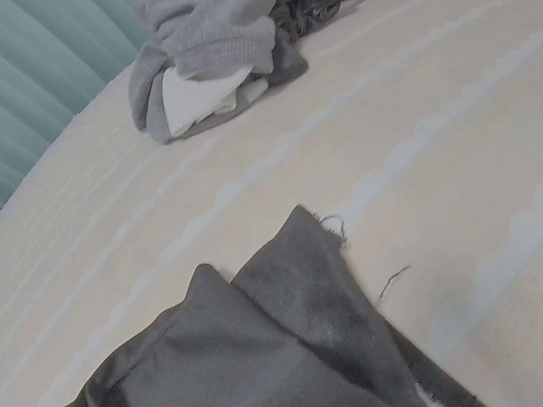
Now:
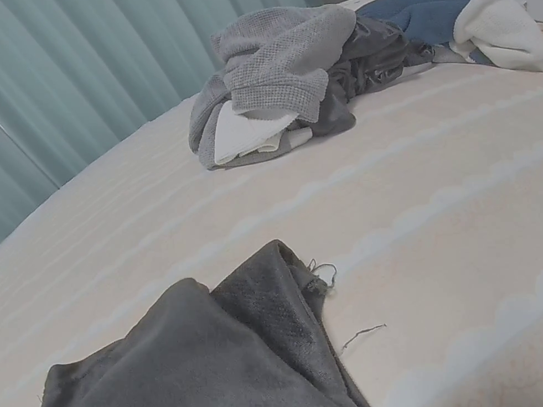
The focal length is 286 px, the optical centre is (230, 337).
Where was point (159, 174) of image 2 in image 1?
[109, 162]
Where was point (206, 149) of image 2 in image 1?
[157, 122]
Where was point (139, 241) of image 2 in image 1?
[113, 236]
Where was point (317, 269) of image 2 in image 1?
[323, 222]
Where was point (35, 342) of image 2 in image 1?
[33, 370]
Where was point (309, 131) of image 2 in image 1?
[264, 83]
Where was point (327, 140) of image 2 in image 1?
[284, 88]
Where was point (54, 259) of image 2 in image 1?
[23, 279]
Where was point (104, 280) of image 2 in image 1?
[88, 286]
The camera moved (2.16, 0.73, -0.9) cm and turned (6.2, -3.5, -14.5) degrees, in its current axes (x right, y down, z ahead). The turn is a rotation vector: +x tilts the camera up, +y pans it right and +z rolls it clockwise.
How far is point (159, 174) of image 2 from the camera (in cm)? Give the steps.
In image 1: (109, 162)
Lens distortion: too large to triangulate
Estimated depth ≈ 38.5 cm
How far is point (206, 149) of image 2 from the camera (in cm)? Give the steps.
In image 1: (157, 122)
Lens distortion: too large to triangulate
Estimated depth ≈ 28.4 cm
